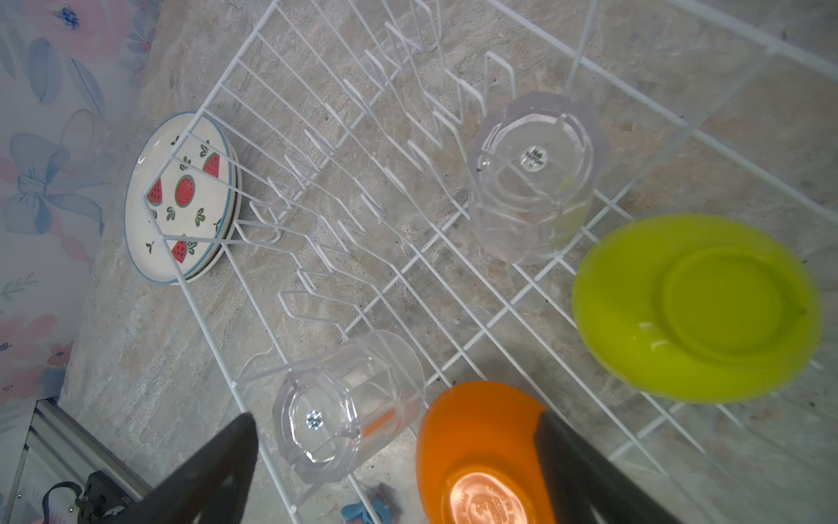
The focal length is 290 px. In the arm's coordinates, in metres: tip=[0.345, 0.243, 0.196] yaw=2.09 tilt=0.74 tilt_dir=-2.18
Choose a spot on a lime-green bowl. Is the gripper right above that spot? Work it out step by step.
Lime-green bowl: at (696, 304)
Where the gripper would land: (466, 360)
Error right in the picture: about 0.125 m
Error up in the picture: about 0.038 m
Picture right, in the arm's axes = (cos(yaw), sin(yaw)) = (cos(2.09), sin(2.09)) = (-0.496, 0.868)
Picture up, in the arm's axes = (-sin(yaw), cos(yaw)) = (-0.868, -0.496)
Move = error right * picture right + error up * picture up = 0.125 * (-0.496, 0.868) + 0.038 * (-0.868, -0.496) = (-0.095, 0.090) m
Target = tip + move = (0.345, 0.243) + (-0.095, 0.090) = (0.250, 0.333) m
Length of the move = sqrt((-0.095)^2 + 0.090^2) = 0.131 m
Lined up (within 0.02 m)? 0.131 >= 0.02, so no
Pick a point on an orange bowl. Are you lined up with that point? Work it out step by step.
Orange bowl: at (478, 470)
Where the gripper would land: (466, 360)
Error right in the picture: about 0.015 m
Error up in the picture: about -0.050 m
Picture right, in the arm's axes = (cos(yaw), sin(yaw)) = (cos(2.09), sin(2.09)) = (-0.496, 0.868)
Picture up, in the arm's axes = (-sin(yaw), cos(yaw)) = (-0.868, -0.496)
Move = error right * picture right + error up * picture up = 0.015 * (-0.496, 0.868) + (-0.050) * (-0.868, -0.496) = (0.036, 0.038) m
Target = tip + move = (0.345, 0.243) + (0.036, 0.038) = (0.381, 0.281) m
Length of the move = sqrt(0.036^2 + 0.038^2) = 0.052 m
Lined up (within 0.02 m)? 0.052 >= 0.02, so no
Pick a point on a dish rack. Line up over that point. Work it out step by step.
Dish rack: at (356, 90)
Where the gripper would land: (466, 360)
Error right in the picture: about -0.107 m
Error up in the picture: about 0.276 m
Picture right, in the arm's axes = (cos(yaw), sin(yaw)) = (cos(2.09), sin(2.09)) = (-0.496, 0.868)
Picture up, in the arm's axes = (-sin(yaw), cos(yaw)) = (-0.868, -0.496)
Move = error right * picture right + error up * picture up = -0.107 * (-0.496, 0.868) + 0.276 * (-0.868, -0.496) = (-0.186, -0.230) m
Target = tip + move = (0.345, 0.243) + (-0.186, -0.230) = (0.159, 0.013) m
Length of the move = sqrt((-0.186)^2 + (-0.230)^2) = 0.296 m
Lined up before moving (within 0.02 m)? 0.296 >= 0.02, so no
